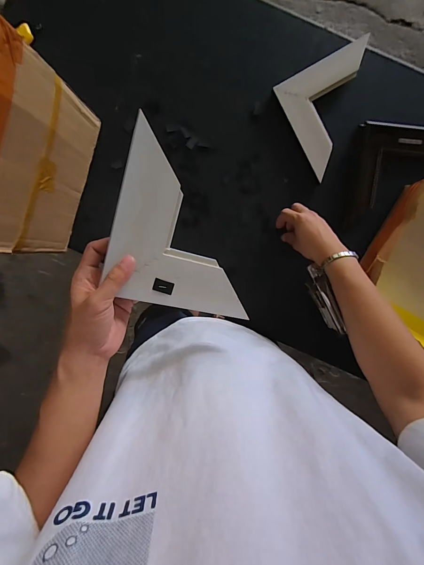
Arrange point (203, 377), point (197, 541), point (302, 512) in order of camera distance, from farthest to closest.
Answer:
point (203, 377) → point (302, 512) → point (197, 541)

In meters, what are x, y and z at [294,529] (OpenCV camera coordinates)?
(0.056, 0.166, 0.202)

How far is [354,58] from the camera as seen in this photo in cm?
56.0

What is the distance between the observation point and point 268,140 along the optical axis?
60.4 centimetres

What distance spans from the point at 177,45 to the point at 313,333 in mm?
634

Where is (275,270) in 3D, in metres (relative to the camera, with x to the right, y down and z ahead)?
(0.133, -0.025, 0.633)

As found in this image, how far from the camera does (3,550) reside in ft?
0.805

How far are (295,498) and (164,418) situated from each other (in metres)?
0.151

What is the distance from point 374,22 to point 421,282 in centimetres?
129.9

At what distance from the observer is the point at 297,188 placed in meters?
0.602

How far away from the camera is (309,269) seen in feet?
1.797

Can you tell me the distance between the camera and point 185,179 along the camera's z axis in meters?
0.624

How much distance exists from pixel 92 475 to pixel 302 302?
483 millimetres

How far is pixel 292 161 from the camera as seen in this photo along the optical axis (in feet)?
1.948

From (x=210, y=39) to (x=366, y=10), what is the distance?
1136 mm

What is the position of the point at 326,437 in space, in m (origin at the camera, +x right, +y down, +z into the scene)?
(0.112, 0.152, 0.294)

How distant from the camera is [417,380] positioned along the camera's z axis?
1.151 feet

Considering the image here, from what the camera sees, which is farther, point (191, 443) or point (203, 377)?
point (203, 377)

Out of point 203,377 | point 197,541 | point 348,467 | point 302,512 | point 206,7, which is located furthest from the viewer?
point 206,7

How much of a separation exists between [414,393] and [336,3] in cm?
159.7

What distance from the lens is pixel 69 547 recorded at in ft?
0.667

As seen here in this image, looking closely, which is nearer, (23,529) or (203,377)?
(23,529)

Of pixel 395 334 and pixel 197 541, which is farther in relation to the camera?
pixel 395 334
